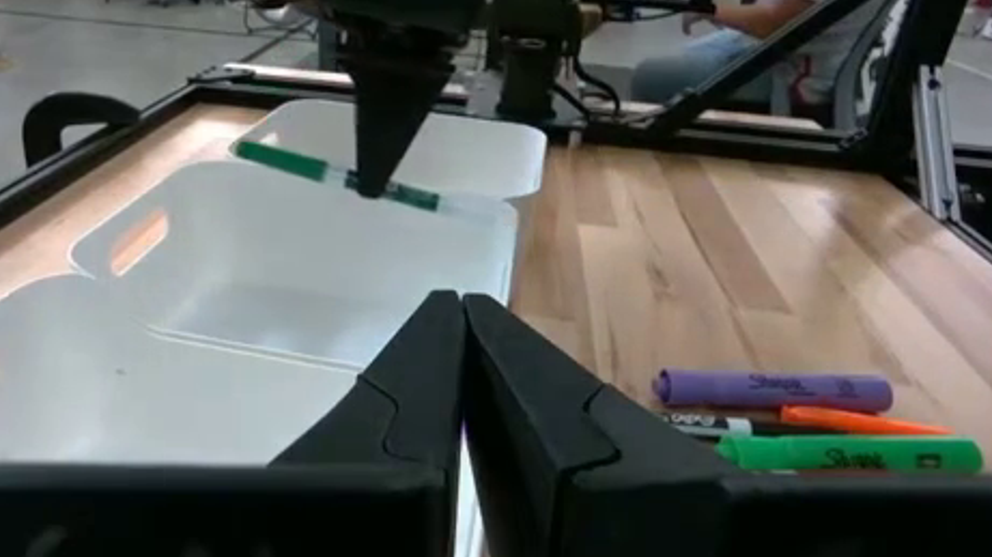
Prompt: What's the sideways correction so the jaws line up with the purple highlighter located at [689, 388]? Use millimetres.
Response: right: 132

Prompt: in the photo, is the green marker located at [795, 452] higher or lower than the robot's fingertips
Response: lower

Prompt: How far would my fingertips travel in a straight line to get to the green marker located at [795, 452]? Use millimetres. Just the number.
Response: 277

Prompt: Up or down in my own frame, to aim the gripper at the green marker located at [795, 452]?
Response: down

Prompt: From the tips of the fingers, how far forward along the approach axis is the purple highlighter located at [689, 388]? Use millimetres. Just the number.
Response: 204

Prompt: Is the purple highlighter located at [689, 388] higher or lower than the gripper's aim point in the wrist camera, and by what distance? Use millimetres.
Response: down: 151

